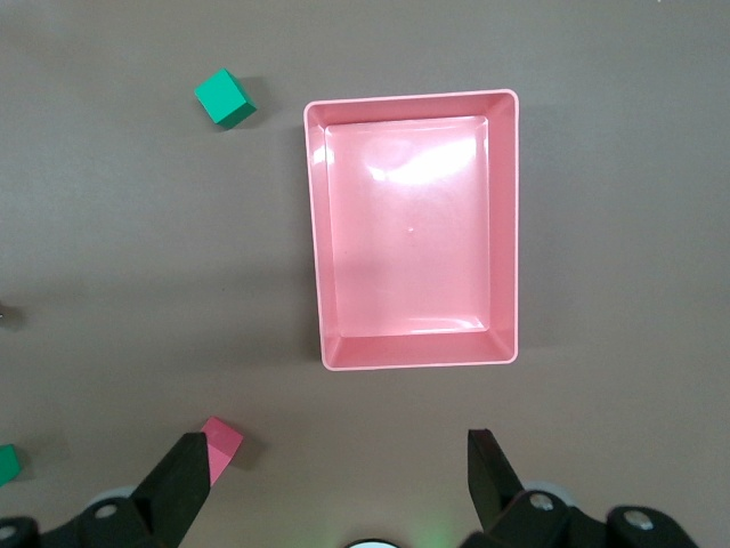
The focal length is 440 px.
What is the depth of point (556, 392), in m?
0.651
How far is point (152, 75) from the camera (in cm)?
59.0
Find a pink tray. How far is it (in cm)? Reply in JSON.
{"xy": [414, 174], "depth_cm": 60.1}
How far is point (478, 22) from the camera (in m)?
0.564
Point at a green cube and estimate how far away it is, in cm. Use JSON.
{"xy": [221, 94], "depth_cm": 54.5}
